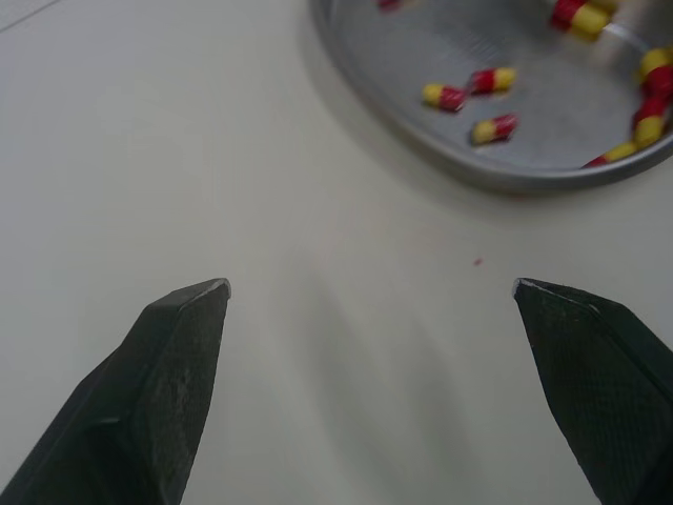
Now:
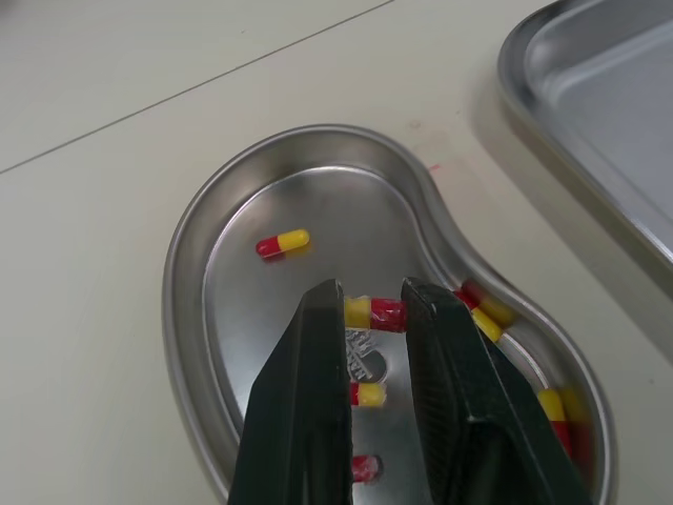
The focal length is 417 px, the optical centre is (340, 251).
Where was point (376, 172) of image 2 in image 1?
out of view
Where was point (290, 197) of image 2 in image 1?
out of view
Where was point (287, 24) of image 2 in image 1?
out of view
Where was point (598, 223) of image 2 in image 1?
out of view
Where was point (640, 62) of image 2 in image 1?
out of view
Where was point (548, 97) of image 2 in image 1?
out of view
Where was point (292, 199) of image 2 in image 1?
out of view
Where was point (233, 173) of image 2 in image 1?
out of view
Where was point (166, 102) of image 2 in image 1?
out of view
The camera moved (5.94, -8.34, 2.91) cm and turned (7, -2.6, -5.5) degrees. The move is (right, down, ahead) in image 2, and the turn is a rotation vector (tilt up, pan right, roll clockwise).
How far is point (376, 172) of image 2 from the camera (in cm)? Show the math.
Match in image 1: out of view, so can't triangulate
Estimated depth ≈ 17.3 cm
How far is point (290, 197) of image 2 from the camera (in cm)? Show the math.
Match in image 1: out of view, so can't triangulate
Estimated depth ≈ 18.5 cm
